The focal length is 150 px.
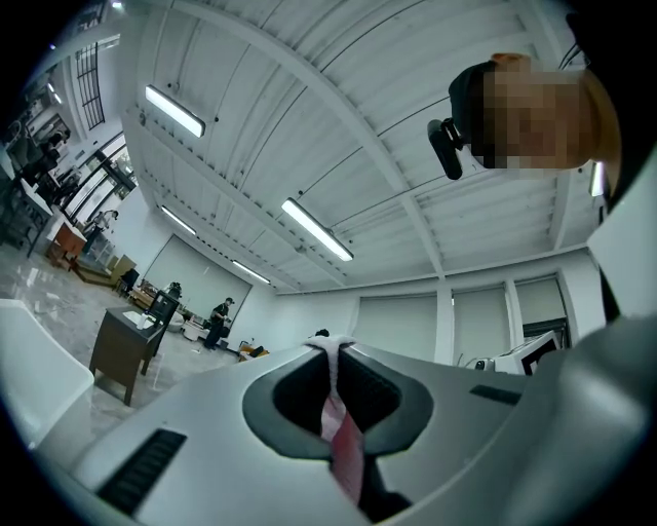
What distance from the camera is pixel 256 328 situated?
505.6 centimetres

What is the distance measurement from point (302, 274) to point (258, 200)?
2281 millimetres

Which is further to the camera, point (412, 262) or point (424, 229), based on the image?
point (412, 262)

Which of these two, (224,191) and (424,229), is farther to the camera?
(224,191)

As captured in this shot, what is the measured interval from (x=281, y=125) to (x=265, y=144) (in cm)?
32.0

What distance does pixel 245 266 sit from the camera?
393.3 cm

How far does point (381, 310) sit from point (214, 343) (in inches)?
186.52

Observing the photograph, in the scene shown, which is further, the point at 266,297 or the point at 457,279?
the point at 266,297

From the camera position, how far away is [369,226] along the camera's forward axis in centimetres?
203.6

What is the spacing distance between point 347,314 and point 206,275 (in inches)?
174.02

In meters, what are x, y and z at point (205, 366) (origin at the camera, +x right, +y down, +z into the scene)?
(-2.615, 2.091, 2.331)

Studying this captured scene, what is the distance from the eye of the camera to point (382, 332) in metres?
2.578

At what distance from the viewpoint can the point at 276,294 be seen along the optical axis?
216.90 inches

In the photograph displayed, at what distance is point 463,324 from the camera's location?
1762 millimetres

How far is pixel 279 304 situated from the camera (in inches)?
203.63

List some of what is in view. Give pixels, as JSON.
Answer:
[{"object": "cloth", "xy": [335, 410]}]

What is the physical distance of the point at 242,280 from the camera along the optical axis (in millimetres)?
4739

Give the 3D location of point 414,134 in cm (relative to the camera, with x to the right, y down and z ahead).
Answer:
(68.9, -111.0, 99.4)
